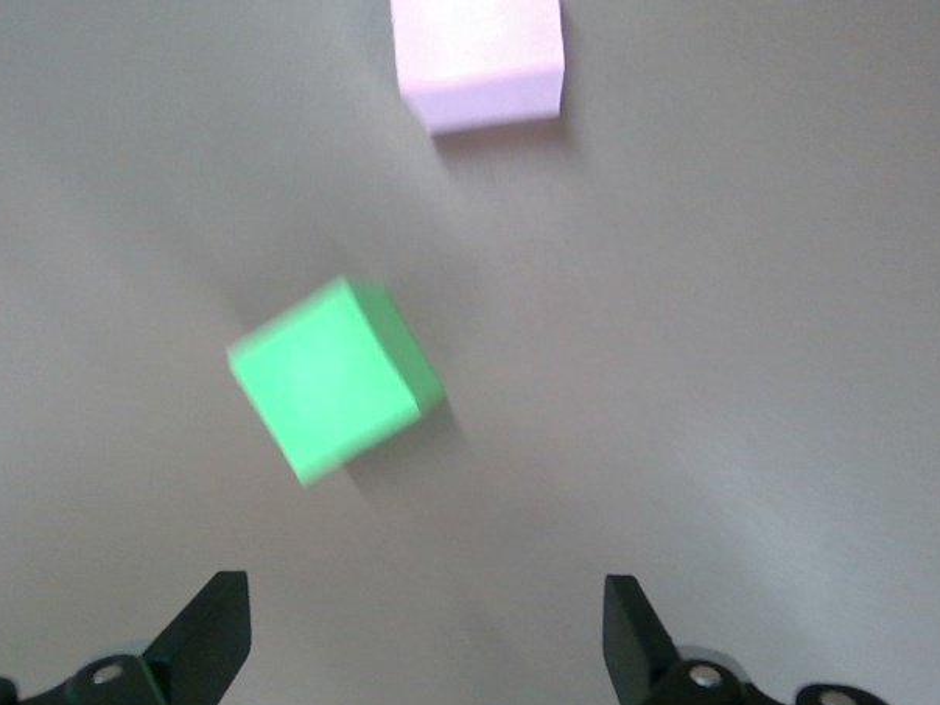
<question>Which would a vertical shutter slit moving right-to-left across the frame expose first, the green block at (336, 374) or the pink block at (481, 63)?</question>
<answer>the pink block</answer>
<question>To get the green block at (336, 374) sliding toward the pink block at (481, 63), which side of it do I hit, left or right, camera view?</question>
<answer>left</answer>
